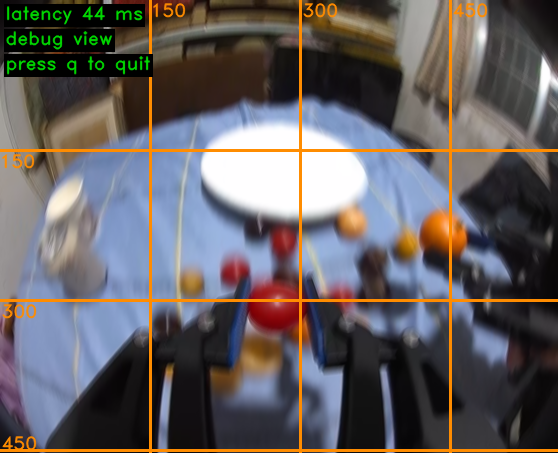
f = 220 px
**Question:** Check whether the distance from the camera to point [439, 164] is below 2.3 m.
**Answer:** yes

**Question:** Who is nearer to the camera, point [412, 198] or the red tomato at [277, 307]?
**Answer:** the red tomato at [277, 307]

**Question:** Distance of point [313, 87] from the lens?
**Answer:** roughly 1.057 m

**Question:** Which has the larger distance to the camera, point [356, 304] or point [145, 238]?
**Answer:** point [145, 238]

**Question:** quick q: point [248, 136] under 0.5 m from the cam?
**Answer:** yes

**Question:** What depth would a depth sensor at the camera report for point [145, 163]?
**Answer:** roughly 0.360 m

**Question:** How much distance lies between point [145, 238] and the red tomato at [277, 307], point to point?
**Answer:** roughly 0.234 m

